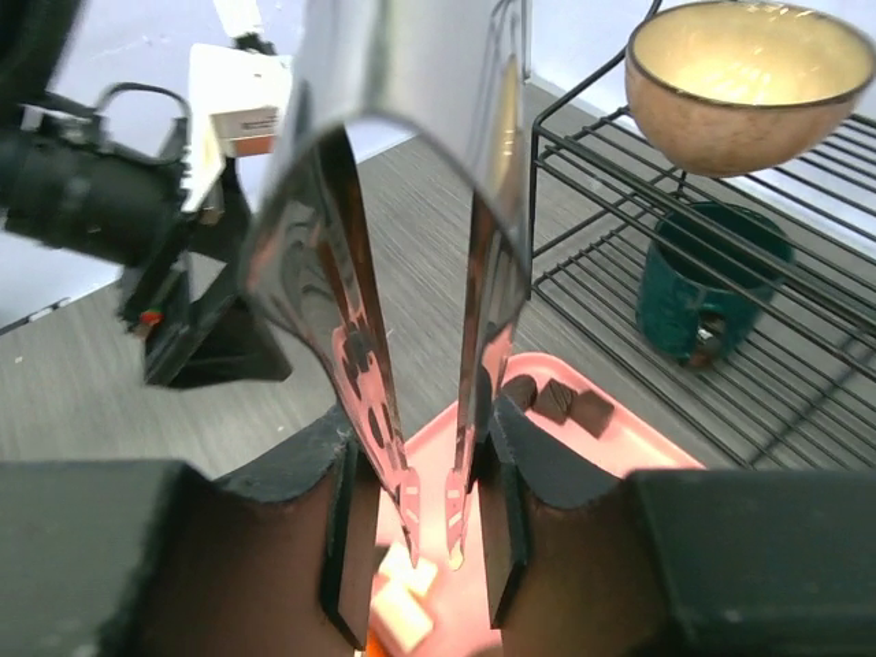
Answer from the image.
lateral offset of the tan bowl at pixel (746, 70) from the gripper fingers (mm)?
Right: 185 millimeters
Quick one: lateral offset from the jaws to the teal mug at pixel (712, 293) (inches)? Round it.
Right: 7 inches
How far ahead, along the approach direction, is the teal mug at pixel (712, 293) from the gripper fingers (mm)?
148 millimeters
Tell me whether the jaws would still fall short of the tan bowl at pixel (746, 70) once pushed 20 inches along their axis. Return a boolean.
False
